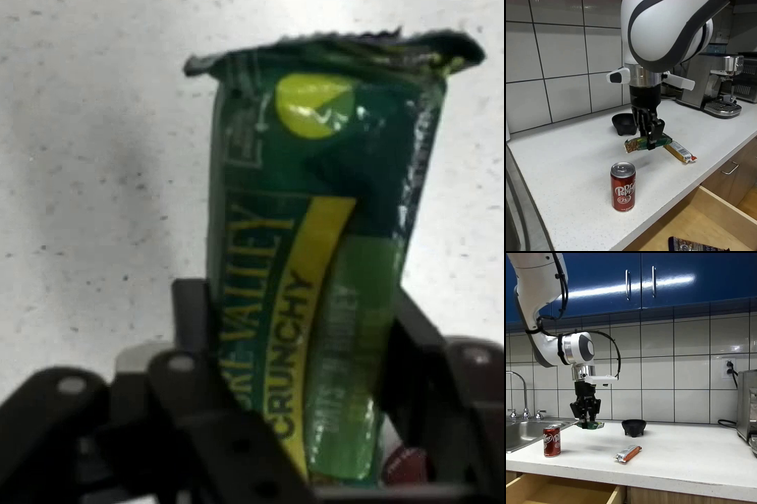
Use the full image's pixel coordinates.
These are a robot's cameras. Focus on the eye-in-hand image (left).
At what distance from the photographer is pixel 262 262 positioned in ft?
0.467

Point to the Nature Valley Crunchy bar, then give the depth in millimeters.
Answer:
(318, 264), 142 millimeters

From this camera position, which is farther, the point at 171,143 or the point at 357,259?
the point at 171,143

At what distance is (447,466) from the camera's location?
4.79 inches

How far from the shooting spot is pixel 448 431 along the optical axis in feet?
0.398

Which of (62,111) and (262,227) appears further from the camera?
(62,111)

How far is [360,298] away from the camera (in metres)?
0.145

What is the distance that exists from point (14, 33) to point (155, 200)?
7.3cm

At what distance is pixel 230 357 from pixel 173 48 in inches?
5.18

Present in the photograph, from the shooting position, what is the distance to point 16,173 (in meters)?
0.247

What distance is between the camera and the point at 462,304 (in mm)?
283

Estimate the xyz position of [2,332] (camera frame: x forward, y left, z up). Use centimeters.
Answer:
(26.0, 9.0, -2.9)

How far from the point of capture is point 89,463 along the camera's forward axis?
0.377 ft

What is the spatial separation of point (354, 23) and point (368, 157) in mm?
133

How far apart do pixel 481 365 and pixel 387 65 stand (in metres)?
0.053

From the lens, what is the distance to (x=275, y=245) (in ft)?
0.462

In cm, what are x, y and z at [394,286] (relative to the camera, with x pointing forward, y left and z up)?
(14.5, -2.6, -0.6)

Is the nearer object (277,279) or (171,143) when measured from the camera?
(277,279)
